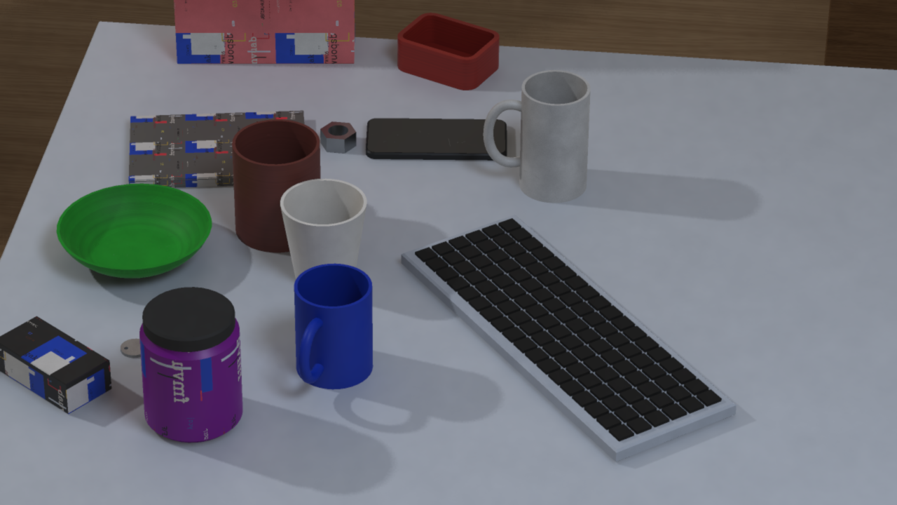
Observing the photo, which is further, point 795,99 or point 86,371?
point 795,99

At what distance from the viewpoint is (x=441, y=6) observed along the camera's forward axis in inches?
178.61

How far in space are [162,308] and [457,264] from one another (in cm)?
34.7

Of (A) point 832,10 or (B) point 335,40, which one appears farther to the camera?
(A) point 832,10

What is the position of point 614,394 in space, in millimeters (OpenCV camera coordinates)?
(148, 126, 2592)

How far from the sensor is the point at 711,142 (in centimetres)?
296.9

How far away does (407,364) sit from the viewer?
8.696 ft

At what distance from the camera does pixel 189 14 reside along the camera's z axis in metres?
3.054

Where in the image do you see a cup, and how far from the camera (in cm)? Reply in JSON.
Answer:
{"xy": [323, 222], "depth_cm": 277.1}

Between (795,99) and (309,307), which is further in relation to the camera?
(795,99)

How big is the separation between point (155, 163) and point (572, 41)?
1633mm

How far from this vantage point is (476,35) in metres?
3.087

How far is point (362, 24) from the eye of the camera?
4.490 meters

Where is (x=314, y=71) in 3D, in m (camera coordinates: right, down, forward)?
(-0.142, -0.191, 3.078)

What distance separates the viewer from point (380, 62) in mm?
3096

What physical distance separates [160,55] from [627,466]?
837 millimetres

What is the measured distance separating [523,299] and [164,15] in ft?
6.290

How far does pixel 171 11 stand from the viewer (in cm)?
451.7
